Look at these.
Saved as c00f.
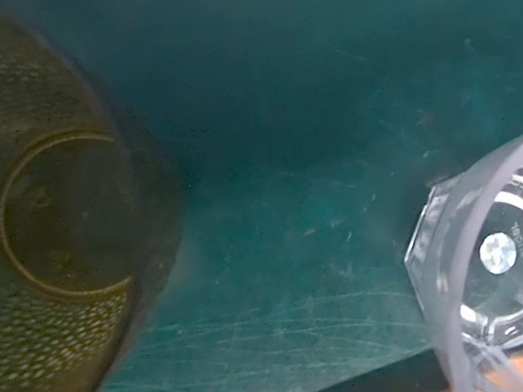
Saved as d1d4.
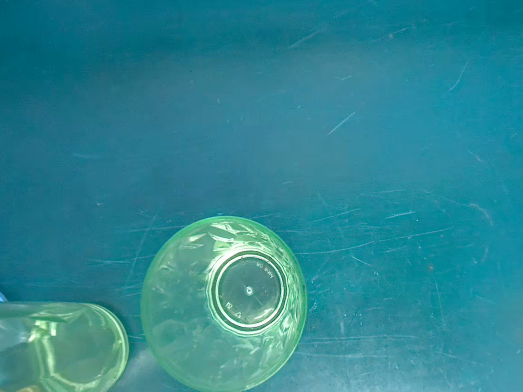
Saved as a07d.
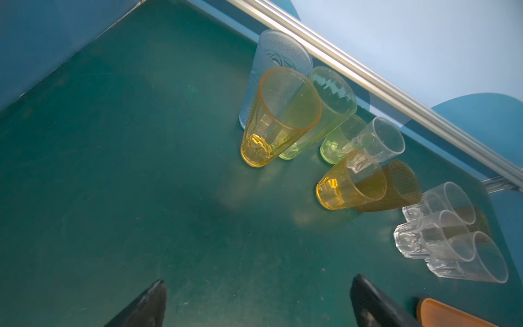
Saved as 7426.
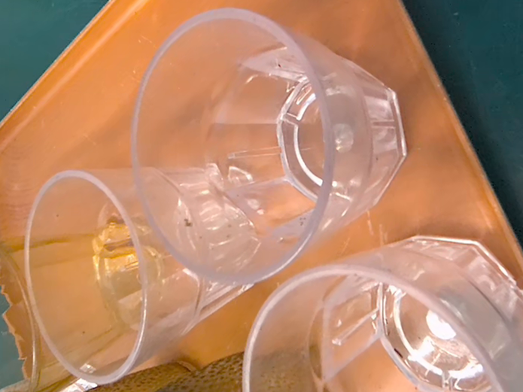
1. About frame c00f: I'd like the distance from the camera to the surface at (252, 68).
About 191 mm.
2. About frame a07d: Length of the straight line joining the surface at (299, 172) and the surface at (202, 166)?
About 182 mm.
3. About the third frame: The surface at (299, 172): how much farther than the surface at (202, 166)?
About 67 mm.
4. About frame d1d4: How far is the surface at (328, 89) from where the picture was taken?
About 233 mm.
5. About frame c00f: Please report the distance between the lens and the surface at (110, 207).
About 194 mm.
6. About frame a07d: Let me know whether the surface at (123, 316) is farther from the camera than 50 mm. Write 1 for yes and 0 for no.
1
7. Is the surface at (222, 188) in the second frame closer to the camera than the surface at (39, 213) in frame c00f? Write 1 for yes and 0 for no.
0
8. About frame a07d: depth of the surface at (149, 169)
About 264 mm.
